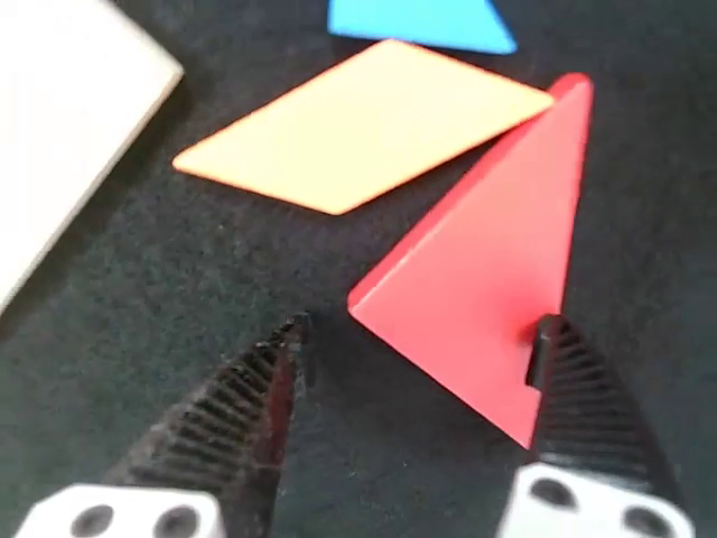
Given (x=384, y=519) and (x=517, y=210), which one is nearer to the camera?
(x=517, y=210)

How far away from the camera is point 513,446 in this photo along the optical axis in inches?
5.96

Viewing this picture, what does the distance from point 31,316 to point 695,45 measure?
0.535 feet

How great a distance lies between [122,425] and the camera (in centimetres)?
13.8

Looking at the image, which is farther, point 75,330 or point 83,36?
point 75,330

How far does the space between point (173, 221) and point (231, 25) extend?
44 mm

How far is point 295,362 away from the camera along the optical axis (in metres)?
0.111

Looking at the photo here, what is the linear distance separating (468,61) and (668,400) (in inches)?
4.51

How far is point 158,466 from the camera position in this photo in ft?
0.270

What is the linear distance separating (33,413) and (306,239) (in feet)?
0.284

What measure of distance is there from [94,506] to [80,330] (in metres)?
0.062

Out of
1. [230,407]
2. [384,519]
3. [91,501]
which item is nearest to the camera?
[91,501]

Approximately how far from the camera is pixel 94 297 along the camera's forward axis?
0.122m

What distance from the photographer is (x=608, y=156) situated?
118 millimetres

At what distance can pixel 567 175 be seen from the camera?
110 millimetres

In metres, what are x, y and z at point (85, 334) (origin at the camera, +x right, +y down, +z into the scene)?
(-0.065, 0.018, 0.126)

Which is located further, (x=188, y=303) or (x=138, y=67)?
(x=188, y=303)

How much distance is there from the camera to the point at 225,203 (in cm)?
11.5

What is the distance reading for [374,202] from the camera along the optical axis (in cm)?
11.8

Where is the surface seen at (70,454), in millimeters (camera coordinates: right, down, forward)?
(-78, 53, 140)

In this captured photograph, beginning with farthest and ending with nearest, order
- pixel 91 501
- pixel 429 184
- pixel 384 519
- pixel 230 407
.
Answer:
pixel 384 519 > pixel 429 184 > pixel 230 407 > pixel 91 501

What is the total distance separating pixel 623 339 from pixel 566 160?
59mm

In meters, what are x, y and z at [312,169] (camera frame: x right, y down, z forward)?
(-0.008, -0.019, 0.106)
